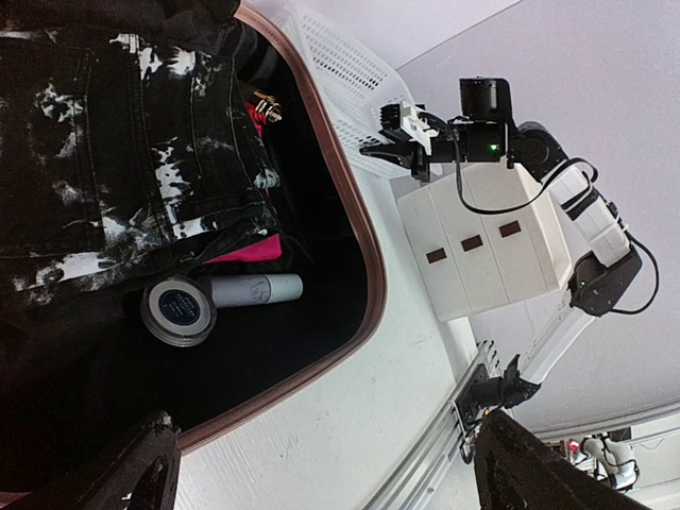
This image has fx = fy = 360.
Which side of the frame must the tube seen at <255, 288> be shifted toward so it is in line with the gripper?
Options: right | left
right
Is the tin seen at <177, 309> located right of the jaws in this frame?
Options: No | Yes
No
